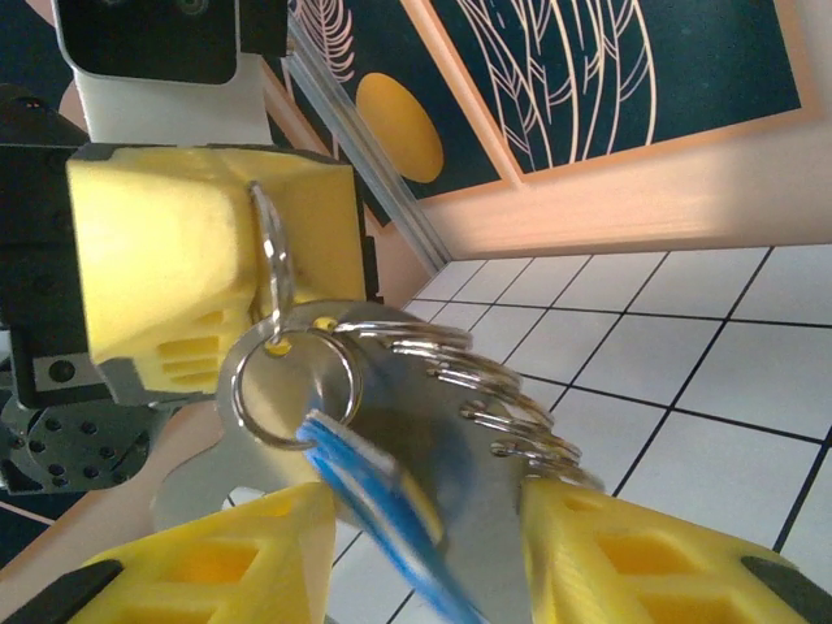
Where does the flat silver plate near x=449, y=449 sit relative to the end effector, in its frame, along all three axes, in cm? Tell me briefly. 0.3cm to the right, 1.7cm up and 0.4cm back, gripper frame.
